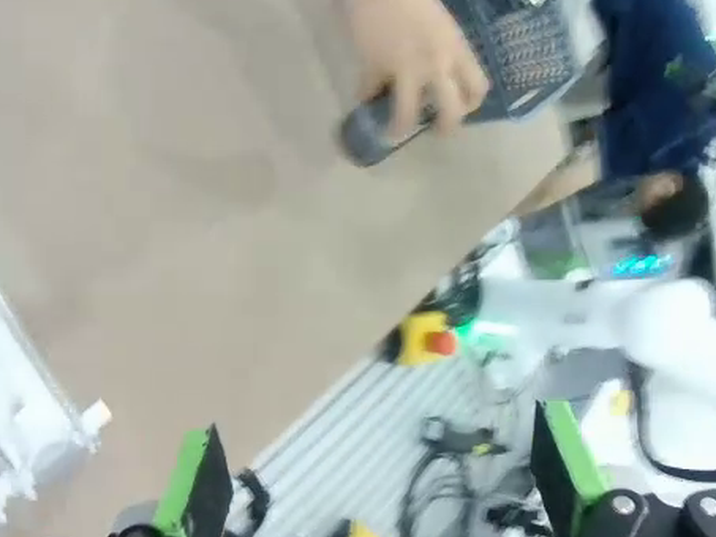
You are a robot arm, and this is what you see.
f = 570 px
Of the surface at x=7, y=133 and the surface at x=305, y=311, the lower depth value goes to the surface at x=7, y=133.
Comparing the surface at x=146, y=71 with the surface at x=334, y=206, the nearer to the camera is the surface at x=146, y=71.
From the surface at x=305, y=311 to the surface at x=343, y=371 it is 9 cm.
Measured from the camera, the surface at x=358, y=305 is 66 cm away.
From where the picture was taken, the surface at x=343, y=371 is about 64 cm away.
